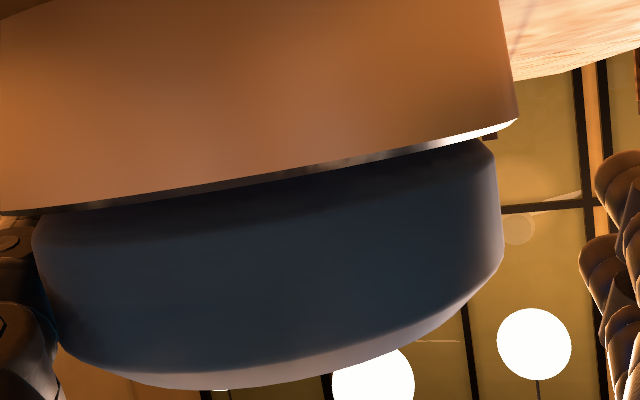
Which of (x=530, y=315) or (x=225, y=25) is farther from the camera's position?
(x=530, y=315)

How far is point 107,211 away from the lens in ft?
0.267

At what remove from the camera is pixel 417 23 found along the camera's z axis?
0.240 ft

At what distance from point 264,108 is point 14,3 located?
0.037 metres

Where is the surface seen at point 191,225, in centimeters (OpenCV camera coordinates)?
(-2.0, 0.4, 7.5)

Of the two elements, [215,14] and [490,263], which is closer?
[215,14]

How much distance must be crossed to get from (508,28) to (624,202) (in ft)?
0.319

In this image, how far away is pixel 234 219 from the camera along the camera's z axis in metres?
0.074

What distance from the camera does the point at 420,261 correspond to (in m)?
0.082

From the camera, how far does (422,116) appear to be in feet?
0.241

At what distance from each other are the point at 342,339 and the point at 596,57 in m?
0.611

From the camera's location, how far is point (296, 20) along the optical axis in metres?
0.066

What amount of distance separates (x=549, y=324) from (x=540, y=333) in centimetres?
6.6

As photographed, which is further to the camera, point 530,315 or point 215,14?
point 530,315

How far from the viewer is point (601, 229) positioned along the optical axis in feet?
10.017

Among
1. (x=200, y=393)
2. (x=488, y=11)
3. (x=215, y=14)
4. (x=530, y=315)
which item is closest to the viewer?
(x=215, y=14)

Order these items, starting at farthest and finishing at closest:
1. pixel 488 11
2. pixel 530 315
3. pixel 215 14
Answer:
pixel 530 315 > pixel 488 11 > pixel 215 14

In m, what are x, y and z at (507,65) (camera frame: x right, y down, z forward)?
(0.037, -0.026, 0.095)

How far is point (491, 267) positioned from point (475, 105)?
0.113ft

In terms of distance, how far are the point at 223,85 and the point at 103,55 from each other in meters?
0.017

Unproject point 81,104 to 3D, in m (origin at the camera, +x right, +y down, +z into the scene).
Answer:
(-0.033, -0.013, 0.068)

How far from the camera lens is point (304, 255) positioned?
7.5 centimetres

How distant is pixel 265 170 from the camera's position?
0.066 m
